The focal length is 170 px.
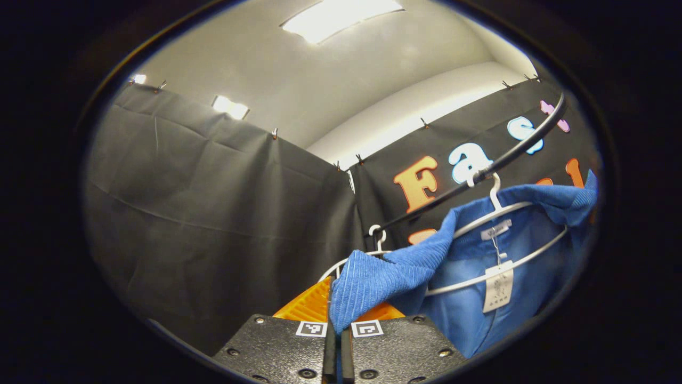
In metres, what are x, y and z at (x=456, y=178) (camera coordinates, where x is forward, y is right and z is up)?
(0.696, 0.567, 0.085)

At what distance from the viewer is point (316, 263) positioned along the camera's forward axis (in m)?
0.707

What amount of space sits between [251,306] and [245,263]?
18.2 centimetres

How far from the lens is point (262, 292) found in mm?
458

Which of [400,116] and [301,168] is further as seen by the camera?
[400,116]

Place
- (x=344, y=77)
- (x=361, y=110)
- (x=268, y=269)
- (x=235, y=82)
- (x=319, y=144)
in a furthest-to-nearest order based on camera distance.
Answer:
(x=319, y=144), (x=361, y=110), (x=344, y=77), (x=235, y=82), (x=268, y=269)

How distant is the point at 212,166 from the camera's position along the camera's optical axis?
51.6 centimetres

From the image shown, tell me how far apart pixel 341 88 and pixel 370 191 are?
1547mm

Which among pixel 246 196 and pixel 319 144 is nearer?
pixel 246 196

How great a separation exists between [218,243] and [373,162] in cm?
106.3

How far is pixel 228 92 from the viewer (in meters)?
1.268

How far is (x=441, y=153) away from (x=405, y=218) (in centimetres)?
64.0

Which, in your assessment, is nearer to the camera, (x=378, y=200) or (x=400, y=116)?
(x=378, y=200)

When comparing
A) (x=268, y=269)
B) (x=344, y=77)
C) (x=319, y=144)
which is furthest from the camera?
(x=319, y=144)

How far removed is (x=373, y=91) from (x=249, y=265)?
2341 millimetres

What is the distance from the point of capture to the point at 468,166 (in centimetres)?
65.9

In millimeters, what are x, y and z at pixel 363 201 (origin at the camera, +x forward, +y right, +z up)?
(1132, 150, -54)

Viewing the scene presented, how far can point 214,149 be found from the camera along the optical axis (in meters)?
0.542

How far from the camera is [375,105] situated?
2.038 m

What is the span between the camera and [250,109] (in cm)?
161.9

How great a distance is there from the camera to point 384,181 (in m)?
1.043

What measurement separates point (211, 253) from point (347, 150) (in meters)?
2.005

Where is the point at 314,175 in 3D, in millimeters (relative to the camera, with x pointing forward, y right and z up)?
(1040, -162, 134)
